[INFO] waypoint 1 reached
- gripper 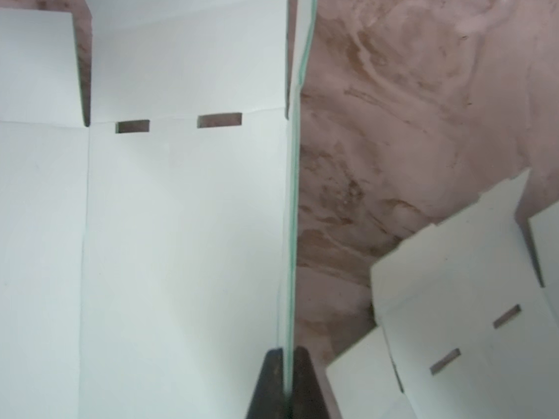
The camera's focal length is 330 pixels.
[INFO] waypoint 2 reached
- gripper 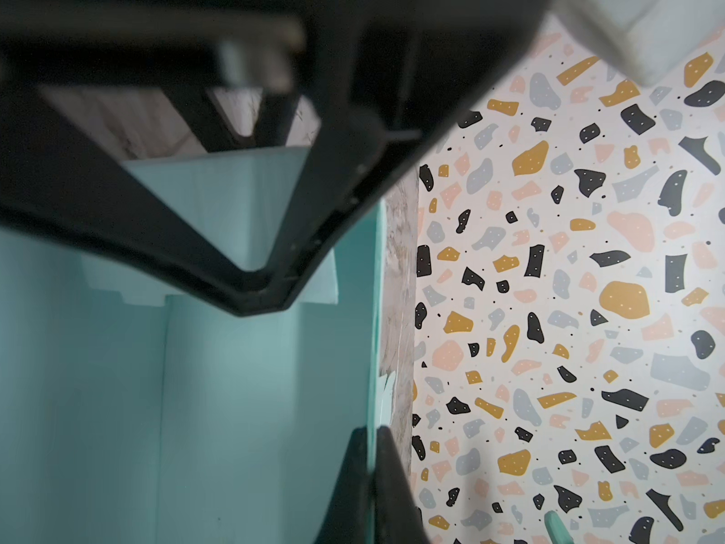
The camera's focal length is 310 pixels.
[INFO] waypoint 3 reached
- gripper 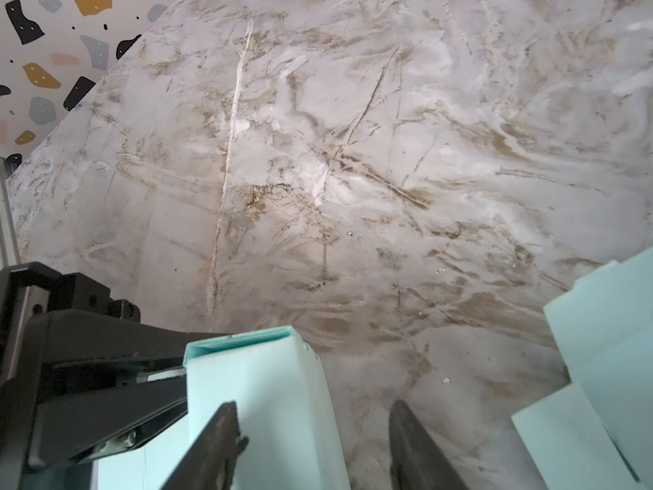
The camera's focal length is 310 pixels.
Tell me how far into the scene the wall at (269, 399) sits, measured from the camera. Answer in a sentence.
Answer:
In camera coordinates, the wall at (269, 399) has a depth of 3.9 in.
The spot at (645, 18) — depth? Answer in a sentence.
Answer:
The z-distance from the camera to the spot at (645, 18) is 8.2 in.
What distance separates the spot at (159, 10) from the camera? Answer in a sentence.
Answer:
Relative to the camera, the spot at (159, 10) sits at a depth of 17.9 in.
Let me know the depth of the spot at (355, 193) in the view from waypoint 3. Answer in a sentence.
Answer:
The spot at (355, 193) in the view from waypoint 3 appears at a camera distance of 9.2 in.
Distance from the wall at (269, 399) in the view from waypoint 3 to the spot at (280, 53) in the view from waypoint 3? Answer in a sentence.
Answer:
Measured in 3D, the distance from the spot at (280, 53) in the view from waypoint 3 to the wall at (269, 399) in the view from waypoint 3 is 12.0 in.
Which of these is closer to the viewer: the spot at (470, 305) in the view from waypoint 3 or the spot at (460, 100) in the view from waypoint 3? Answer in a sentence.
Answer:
Between the spot at (460, 100) in the view from waypoint 3 and the spot at (470, 305) in the view from waypoint 3, the nearer to the camera turns out to be the spot at (470, 305) in the view from waypoint 3.
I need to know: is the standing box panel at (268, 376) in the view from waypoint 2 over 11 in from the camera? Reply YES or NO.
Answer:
NO
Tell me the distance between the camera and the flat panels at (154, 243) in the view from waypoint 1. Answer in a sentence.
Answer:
The camera is separated from the flat panels at (154, 243) in the view from waypoint 1 by 5.2 in.
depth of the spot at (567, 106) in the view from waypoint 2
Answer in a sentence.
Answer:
In camera coordinates, the spot at (567, 106) in the view from waypoint 2 has a depth of 18.7 in.
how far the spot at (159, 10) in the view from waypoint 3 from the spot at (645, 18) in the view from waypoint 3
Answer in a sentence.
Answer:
As the crow flies, the spot at (159, 10) in the view from waypoint 3 to the spot at (645, 18) in the view from waypoint 3 is 21.7 in.
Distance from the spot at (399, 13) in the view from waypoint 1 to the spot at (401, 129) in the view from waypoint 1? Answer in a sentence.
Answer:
The segment joining the spot at (401, 129) in the view from waypoint 1 and the spot at (399, 13) in the view from waypoint 1 has a length of 2.5 in.
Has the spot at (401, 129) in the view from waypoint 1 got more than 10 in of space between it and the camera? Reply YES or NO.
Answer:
NO
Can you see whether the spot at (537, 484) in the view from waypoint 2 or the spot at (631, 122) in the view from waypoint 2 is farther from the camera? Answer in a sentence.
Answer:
Of the pair the spot at (537, 484) in the view from waypoint 2 and the spot at (631, 122) in the view from waypoint 2, the one farther out is the spot at (537, 484) in the view from waypoint 2.
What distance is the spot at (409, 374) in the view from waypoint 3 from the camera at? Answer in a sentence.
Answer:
From the lens, the spot at (409, 374) in the view from waypoint 3 is about 7.4 in away.
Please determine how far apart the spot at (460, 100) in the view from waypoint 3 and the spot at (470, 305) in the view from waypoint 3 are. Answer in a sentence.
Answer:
The direct distance between the spot at (460, 100) in the view from waypoint 3 and the spot at (470, 305) in the view from waypoint 3 works out to 5.4 in.
